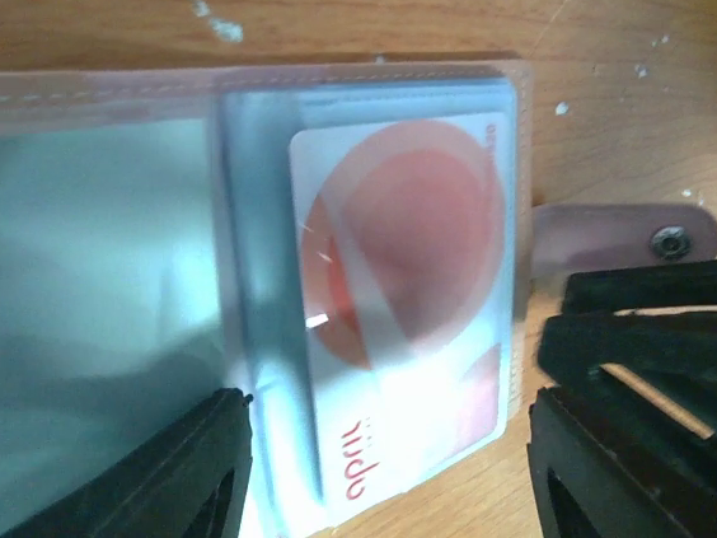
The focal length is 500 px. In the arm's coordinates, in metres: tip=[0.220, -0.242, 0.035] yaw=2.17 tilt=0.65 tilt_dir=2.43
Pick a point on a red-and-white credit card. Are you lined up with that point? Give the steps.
Red-and-white credit card: pixel (404, 286)
Spot straight below the gripper: (355, 391)
Offset right in the picture ~ 0.013 m
Offset up in the picture ~ 0.020 m
Picture right, in the arm's axes = (cos(yaw), sin(yaw)) = (cos(2.17), sin(2.17)) = (-0.564, 0.826)
Picture up, in the arm's axes = (-sin(yaw), cos(yaw)) = (-0.826, -0.564)
Move = offset right * picture right + offset up * picture up = 0.013 * (-0.564, 0.826) + 0.020 * (-0.826, -0.564) = (-0.024, -0.001) m
New position = tip + move = (0.220, -0.242) + (-0.024, -0.001) = (0.196, -0.243) m
Length of the move = sqrt((-0.024)**2 + (-0.001)**2) = 0.024 m
Lined up (within 0.02 m)? 0.024 >= 0.02, so no
